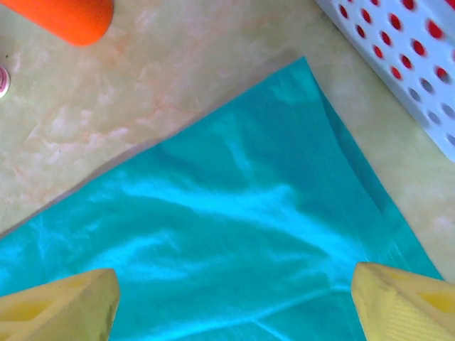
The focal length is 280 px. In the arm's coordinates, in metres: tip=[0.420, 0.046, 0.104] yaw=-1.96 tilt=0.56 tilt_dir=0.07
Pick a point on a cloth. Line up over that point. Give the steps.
Cloth: at (234, 230)
Spot straight below the gripper: (269, 237)
Error right in the image ≈ -0.022 m
Error up in the image ≈ 0.004 m
Image right, in the arm's axes = (cos(yaw), sin(yaw)) = (cos(-1.96), sin(-1.96)) = (-0.379, -0.925)
Image up, in the arm's axes = (-sin(yaw), cos(yaw)) = (0.925, -0.379)
Move = error right * image right + error up * image up = -0.022 * (-0.379, -0.925) + 0.004 * (0.925, -0.379) = (0.012, 0.019) m
Target = tip + move = (0.420, 0.046) + (0.012, 0.019) = (0.432, 0.065) m
Distance to move = sqrt(0.012^2 + 0.019^2) = 0.022 m
Already lined up (within 0.02 m)? 0.022 >= 0.02, so no
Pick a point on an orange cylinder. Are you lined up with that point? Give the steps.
Orange cylinder: at (79, 21)
Spot straight below the gripper: (269, 237)
Error right in the image ≈ -0.125 m
Error up in the image ≈ 0.150 m
Image right, in the arm's axes = (cos(yaw), sin(yaw)) = (cos(-1.96), sin(-1.96)) = (-0.379, -0.925)
Image up, in the arm's axes = (-sin(yaw), cos(yaw)) = (0.925, -0.379)
Move = error right * image right + error up * image up = -0.125 * (-0.379, -0.925) + 0.150 * (0.925, -0.379) = (0.186, 0.059) m
Target = tip + move = (0.420, 0.046) + (0.186, 0.059) = (0.606, 0.105) m
Distance to move = sqrt(0.186^2 + 0.059^2) = 0.195 m
Lined up (within 0.02 m)? 0.195 >= 0.02, so no
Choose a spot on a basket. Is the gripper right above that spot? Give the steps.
Basket: at (403, 37)
Spot straight below the gripper: (269, 237)
Error right in the image ≈ 0.066 m
Error up in the image ≈ 0.093 m
Image right, in the arm's axes = (cos(yaw), sin(yaw)) = (cos(-1.96), sin(-1.96)) = (-0.379, -0.925)
Image up, in the arm's axes = (-sin(yaw), cos(yaw)) = (0.925, -0.379)
Move = error right * image right + error up * image up = 0.066 * (-0.379, -0.925) + 0.093 * (0.925, -0.379) = (0.061, -0.096) m
Target = tip + move = (0.420, 0.046) + (0.061, -0.096) = (0.481, -0.050) m
Distance to move = sqrt(0.061^2 + (-0.096)^2) = 0.114 m
Lined up (within 0.02 m)? 0.114 >= 0.02, so no
